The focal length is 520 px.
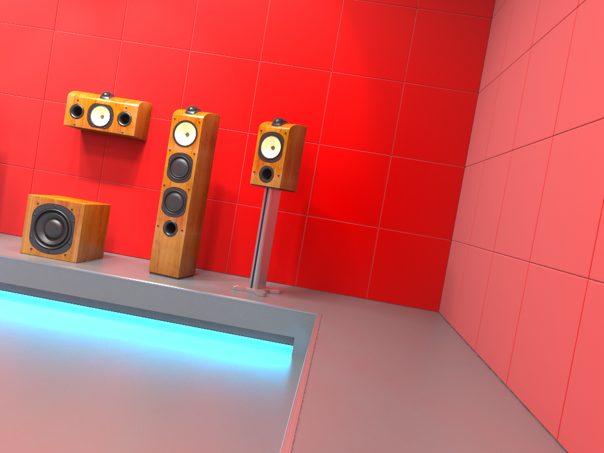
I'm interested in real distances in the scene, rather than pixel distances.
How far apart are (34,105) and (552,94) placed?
338 centimetres

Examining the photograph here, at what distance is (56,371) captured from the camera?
2.10m

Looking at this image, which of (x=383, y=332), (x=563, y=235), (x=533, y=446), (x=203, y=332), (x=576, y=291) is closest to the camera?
(x=533, y=446)

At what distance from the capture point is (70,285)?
9.69 ft

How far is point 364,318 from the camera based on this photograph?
9.66 ft

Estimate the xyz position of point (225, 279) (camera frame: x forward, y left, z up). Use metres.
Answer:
(3.43, 0.50, -0.35)

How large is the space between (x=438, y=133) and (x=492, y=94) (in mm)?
499

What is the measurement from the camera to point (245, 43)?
362cm

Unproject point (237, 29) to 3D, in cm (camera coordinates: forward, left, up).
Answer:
(362, 45, 136)

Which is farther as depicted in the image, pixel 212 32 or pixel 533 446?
pixel 212 32

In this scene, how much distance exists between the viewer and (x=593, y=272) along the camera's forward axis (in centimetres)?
154

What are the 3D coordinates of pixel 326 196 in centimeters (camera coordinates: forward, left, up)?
(361, -17, 21)

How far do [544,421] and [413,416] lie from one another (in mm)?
457

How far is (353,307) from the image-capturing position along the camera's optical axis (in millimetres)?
3235

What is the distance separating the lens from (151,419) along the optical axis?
1.82 m

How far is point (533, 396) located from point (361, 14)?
106 inches

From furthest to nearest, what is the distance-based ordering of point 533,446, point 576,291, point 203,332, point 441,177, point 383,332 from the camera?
1. point 441,177
2. point 203,332
3. point 383,332
4. point 576,291
5. point 533,446

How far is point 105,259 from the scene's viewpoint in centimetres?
345

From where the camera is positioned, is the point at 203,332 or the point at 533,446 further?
the point at 203,332

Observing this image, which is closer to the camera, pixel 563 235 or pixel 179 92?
pixel 563 235

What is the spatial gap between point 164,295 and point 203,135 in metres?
0.97

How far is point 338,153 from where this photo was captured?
11.8 feet

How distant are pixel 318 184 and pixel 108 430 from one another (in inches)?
89.1
